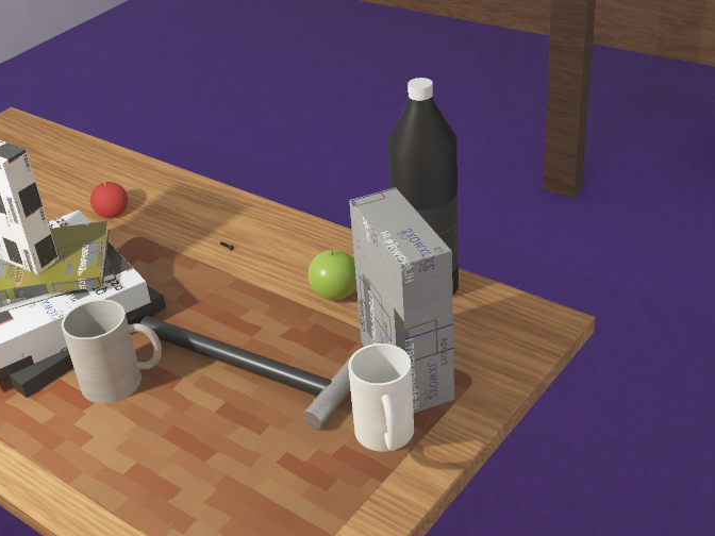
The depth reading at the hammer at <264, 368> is 1.3 metres.
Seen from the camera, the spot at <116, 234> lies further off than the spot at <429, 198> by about 0.3 metres.
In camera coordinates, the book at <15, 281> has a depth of 1.3 metres.
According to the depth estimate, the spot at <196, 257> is 1.5 metres from the camera.
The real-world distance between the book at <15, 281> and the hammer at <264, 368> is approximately 0.4 metres.
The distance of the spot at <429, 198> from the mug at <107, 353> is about 0.4 metres.
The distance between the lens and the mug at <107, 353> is 1.2 metres.
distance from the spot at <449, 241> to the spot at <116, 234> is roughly 0.6 metres
